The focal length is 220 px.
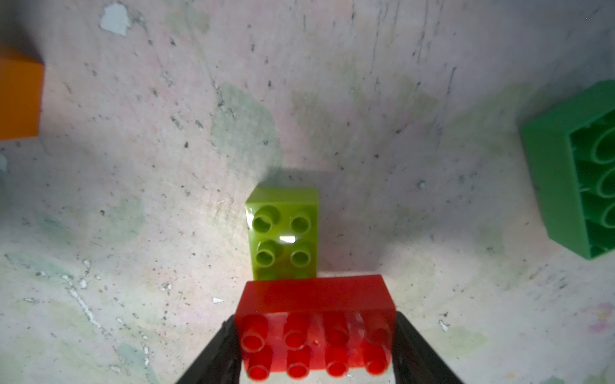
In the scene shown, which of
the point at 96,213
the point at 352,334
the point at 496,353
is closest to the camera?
the point at 352,334

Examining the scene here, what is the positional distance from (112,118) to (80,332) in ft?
0.48

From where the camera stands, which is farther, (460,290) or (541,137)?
(460,290)

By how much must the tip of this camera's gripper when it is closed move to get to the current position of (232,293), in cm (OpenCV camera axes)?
(-5.0, 0.6, 4.1)

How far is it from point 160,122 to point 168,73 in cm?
2.1

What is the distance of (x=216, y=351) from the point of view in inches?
2.86

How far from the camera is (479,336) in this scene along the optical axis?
0.487 ft

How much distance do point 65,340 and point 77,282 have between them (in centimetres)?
5.6

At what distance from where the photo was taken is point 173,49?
0.09 meters

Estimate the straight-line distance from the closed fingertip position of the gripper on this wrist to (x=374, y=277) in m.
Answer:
0.03

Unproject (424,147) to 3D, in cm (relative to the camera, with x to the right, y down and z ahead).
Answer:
(5.5, -2.3, 10.4)

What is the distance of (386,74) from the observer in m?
0.09

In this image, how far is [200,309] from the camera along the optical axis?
0.465ft

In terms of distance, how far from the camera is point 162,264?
5.08 inches

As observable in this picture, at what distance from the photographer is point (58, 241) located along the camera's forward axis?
0.12 meters

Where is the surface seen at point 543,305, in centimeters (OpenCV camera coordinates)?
(15.0, 6.4, 13.8)

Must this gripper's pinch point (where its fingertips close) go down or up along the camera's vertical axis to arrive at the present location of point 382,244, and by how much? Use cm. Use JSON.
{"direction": "up", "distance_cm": 2.6}

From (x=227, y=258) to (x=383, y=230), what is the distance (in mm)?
91

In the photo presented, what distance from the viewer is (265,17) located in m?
0.09

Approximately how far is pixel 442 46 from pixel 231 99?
0.304 feet

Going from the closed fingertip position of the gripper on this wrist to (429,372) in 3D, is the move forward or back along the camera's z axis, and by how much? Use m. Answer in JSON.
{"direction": "back", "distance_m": 0.033}

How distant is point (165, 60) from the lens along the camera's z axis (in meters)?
0.09

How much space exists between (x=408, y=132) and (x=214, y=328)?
165 millimetres

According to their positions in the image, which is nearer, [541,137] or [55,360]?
[541,137]

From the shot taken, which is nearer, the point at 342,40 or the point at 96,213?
the point at 342,40

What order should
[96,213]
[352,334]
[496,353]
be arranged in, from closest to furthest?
[352,334], [96,213], [496,353]

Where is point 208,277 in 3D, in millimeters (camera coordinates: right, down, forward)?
(-63, 46, 133)
